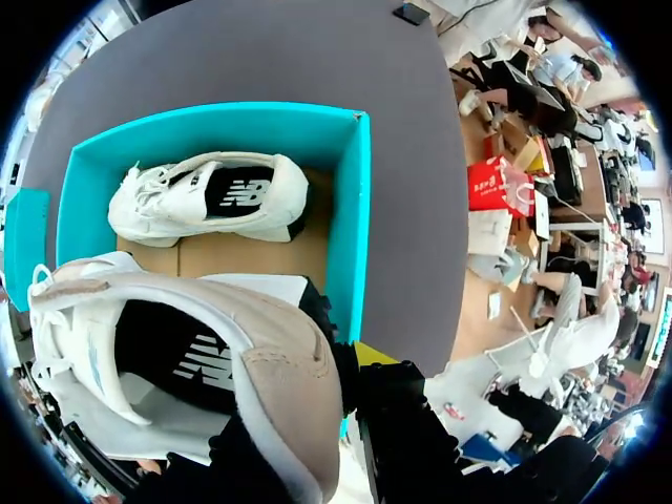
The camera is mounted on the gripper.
Operator: The spot at x=337, y=113 — depth, in centimetres? Use a full sentence.
Robot: From where the picture was taken, the spot at x=337, y=113 is about 15.0 centimetres away.
Operator: What is the Euclidean distance between the spot at x=473, y=165 and the spot at x=474, y=398, in centimetres? Use a full sentence.
Robot: The 3D distance between the spot at x=473, y=165 and the spot at x=474, y=398 comes to 179.3 centimetres.
Operator: How far apart, point to point, are the spot at x=337, y=113 and the spot at x=229, y=143, in centimetres? Use a full sentence.
Robot: Taking depth into account, the spot at x=337, y=113 and the spot at x=229, y=143 are 12.6 centimetres apart.
Operator: The spot at x=227, y=139 or the spot at x=361, y=109: which one is nearer the camera? Use a full sentence.
Robot: In this photo, of the spot at x=227, y=139 and the spot at x=361, y=109, the one closer to the camera is the spot at x=227, y=139.
Operator: What's the z-distance of the spot at x=452, y=131 from the camera, in centimetres? Use a full sentence.
Robot: The estimated depth of the spot at x=452, y=131 from the camera is 31.8 centimetres.
Operator: I need the actual distance from the spot at x=227, y=139 to the spot at x=361, y=109, not the on-screen one. Measure in centimetres. Use a full sentence.
Robot: The real-world distance between the spot at x=227, y=139 and the spot at x=361, y=109 is approximately 21.4 centimetres.
Operator: What distance separates the spot at x=473, y=165 from the camera, in centimetres? Use a full sentence.
Robot: Measured from the camera, the spot at x=473, y=165 is 107.1 centimetres away.
Operator: The spot at x=229, y=143 is how far from the camera, in centimetres? Use a full sentence.
Robot: The distance between the lens and the spot at x=229, y=143 is 19.8 centimetres.
